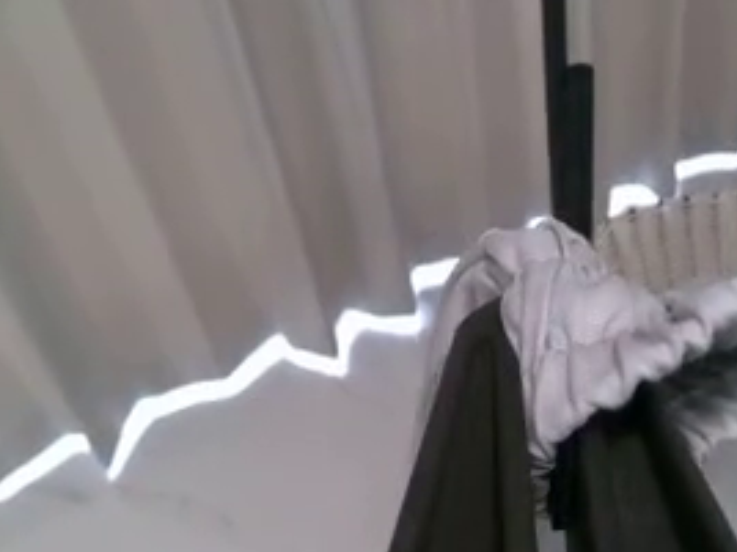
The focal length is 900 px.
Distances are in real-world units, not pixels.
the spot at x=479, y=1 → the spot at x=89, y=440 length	0.95 meters.
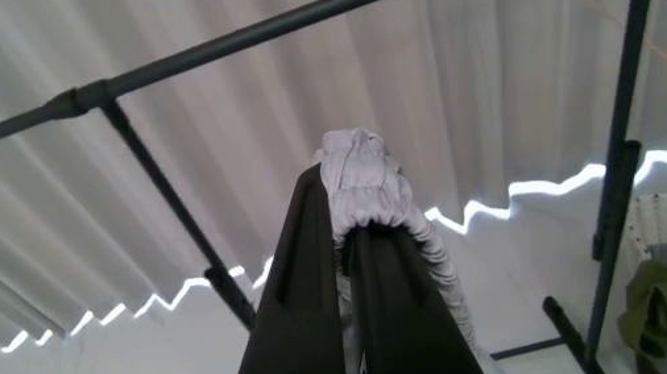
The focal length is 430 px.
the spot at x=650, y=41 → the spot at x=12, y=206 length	2.04 meters.
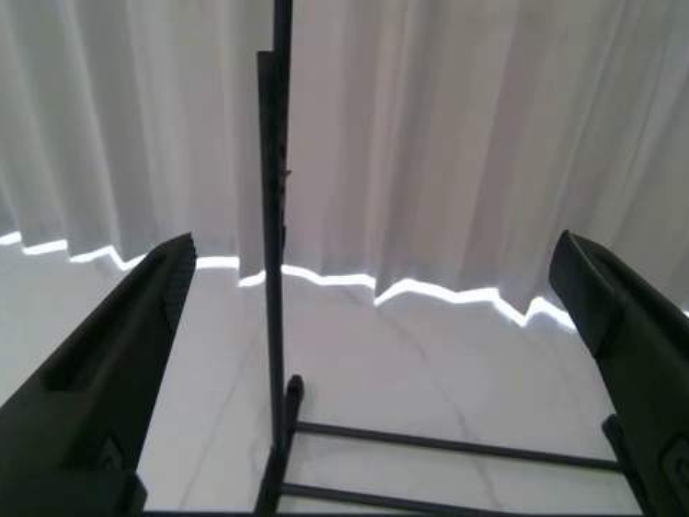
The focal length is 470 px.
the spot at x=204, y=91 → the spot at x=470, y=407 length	1.02 meters.
